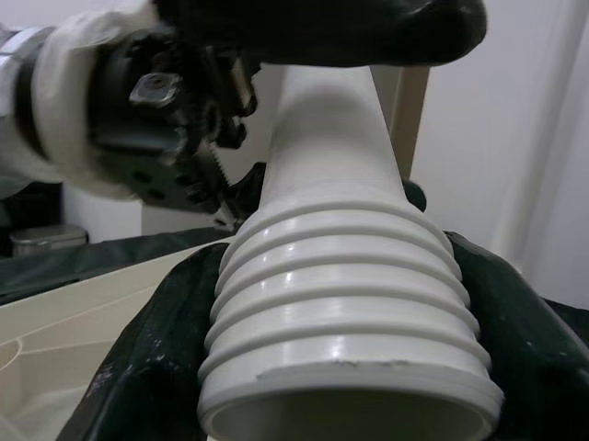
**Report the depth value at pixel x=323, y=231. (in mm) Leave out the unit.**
59

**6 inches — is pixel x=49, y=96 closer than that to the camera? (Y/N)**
Y

